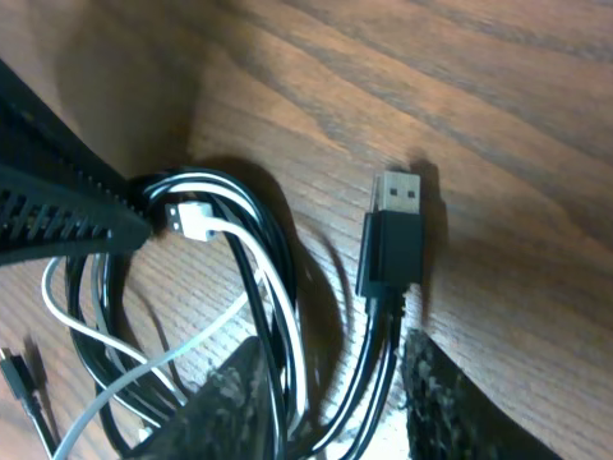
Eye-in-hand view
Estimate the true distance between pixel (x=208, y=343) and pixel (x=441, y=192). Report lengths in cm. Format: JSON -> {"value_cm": 10.7}
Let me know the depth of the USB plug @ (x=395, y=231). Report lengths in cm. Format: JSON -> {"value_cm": 12.3}
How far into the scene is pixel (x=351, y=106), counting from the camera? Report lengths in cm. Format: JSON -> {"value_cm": 14.3}
